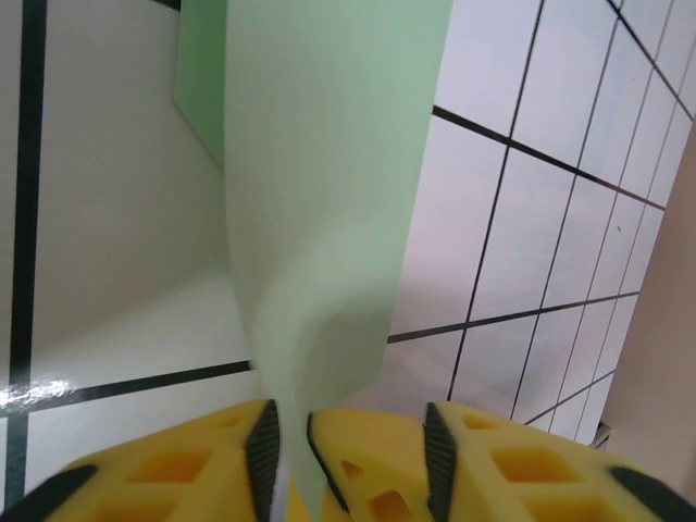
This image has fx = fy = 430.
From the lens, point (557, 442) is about 0.070 m away.
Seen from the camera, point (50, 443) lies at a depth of 0.108 m.
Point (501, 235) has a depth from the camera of 0.240 m.
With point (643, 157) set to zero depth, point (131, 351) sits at -0.268 m.
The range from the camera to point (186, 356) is 0.128 m.
